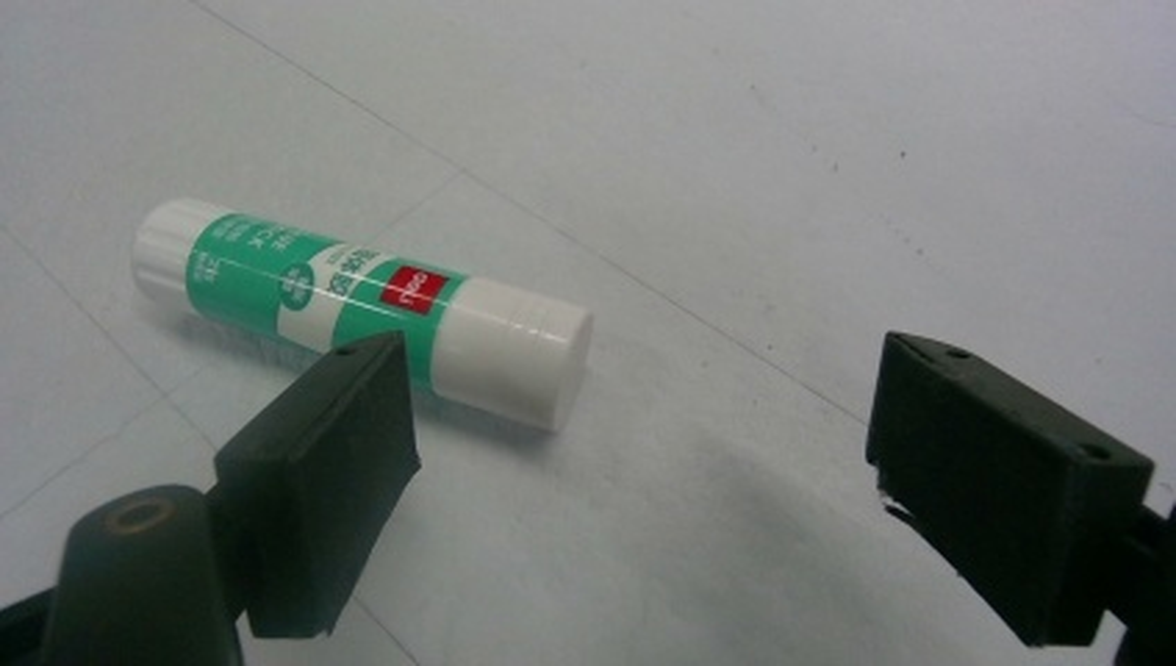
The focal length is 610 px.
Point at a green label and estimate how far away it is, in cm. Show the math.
Pixel: (320, 292)
Endpoints: (302, 343), (334, 240)
Size in pixels = √((334 − 302)² + (343 − 240)²) = 108 px
Real size ≈ 2.2 cm
Depth = focal length × real size / size in pixels = 610 × 2.2 / 108 = 12.4 cm
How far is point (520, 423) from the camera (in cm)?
13.2
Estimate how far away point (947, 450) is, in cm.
7.8
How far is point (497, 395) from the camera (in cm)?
11.7
